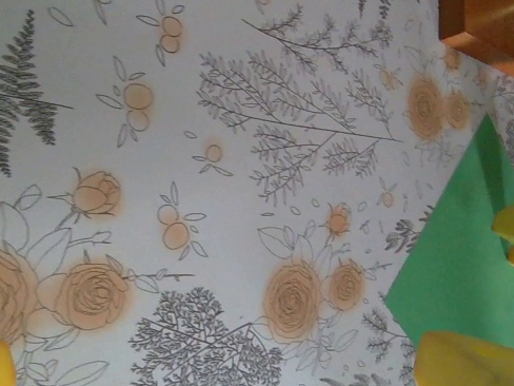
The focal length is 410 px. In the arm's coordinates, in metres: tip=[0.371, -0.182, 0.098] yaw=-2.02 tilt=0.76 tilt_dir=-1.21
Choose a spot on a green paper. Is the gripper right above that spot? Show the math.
Green paper: at (458, 285)
Where the gripper would land: (100, 306)
Gap right in the picture ≈ 0.268 m
Gap up in the picture ≈ -0.012 m (as if seen from straight overhead; perspective puts the point's pixel above the landing spot)
Picture right, in the arm's axes = (cos(yaw), sin(yaw)) = (cos(-2.02), sin(-2.02)) = (-0.434, -0.901)
Picture up, in the arm's axes = (-sin(yaw), cos(yaw)) = (0.901, -0.434)
Move = gap right × picture right + gap up × picture up = 0.268 × (-0.434, -0.901) + (-0.012) × (0.901, -0.434) = (-0.127, -0.236) m
New position = tip + move = (0.371, -0.182) + (-0.127, -0.236) = (0.244, -0.418) m
Distance to move = √((-0.127)² + (-0.236)²) = 0.268 m
Lined up (within 0.02 m)? 0.268 ≥ 0.02, so no
